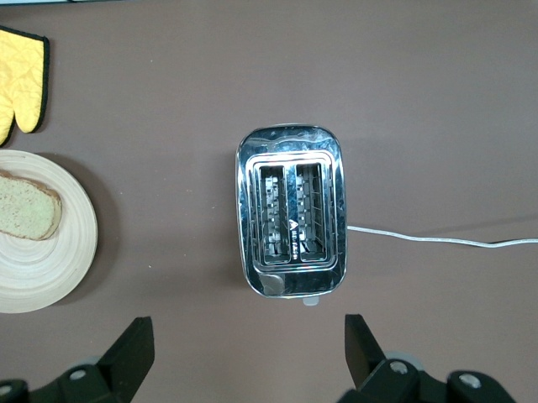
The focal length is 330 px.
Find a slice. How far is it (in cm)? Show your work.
Pixel: (30, 206)
Edges: (30, 180), (30, 238)
Span in the image = 238 - 180 = 58 px
True span: about 11.1 cm
Depth = focal length * true span / span in the image = 330 * 11.1 / 58 = 63.2 cm
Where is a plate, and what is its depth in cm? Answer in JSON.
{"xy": [39, 270], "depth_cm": 62.3}
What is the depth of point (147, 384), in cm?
65.9
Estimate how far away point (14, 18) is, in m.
0.613
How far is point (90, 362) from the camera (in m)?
0.654
